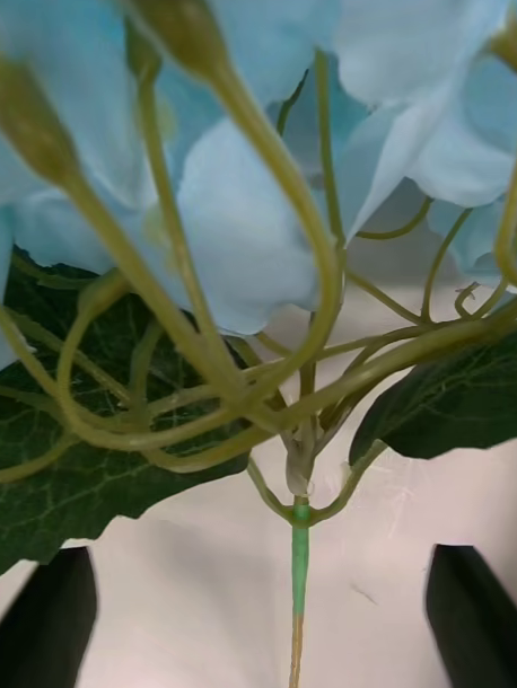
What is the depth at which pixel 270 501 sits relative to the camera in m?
0.136

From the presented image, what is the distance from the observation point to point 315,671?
0.157 metres

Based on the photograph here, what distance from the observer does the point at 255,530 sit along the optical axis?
0.455ft

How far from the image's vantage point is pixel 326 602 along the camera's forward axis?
0.485 feet

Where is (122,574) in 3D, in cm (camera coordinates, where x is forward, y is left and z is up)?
(14.4, 4.4, -7.6)

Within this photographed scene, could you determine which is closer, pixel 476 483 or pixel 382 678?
pixel 476 483

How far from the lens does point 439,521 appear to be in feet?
0.454

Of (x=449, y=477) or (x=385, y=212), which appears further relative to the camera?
(x=449, y=477)

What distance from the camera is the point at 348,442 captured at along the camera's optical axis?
0.130 m

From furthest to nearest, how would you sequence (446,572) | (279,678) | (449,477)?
1. (279,678)
2. (449,477)
3. (446,572)

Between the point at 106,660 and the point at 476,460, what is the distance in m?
0.143

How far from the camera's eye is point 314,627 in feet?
0.496

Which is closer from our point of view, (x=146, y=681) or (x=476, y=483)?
(x=476, y=483)

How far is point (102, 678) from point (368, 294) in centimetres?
16.3

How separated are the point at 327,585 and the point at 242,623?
0.107 ft

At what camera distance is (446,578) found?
0.096m

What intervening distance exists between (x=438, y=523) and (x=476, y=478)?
19 millimetres

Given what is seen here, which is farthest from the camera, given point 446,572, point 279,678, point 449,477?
point 279,678

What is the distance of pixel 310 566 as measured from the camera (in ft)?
0.470

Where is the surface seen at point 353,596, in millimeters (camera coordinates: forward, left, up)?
(147, -32, -84)

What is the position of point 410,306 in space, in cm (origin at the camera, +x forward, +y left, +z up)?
(11.8, -4.0, 1.0)

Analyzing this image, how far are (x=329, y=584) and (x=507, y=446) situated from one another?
2.82 inches

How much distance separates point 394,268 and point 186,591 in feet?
0.398
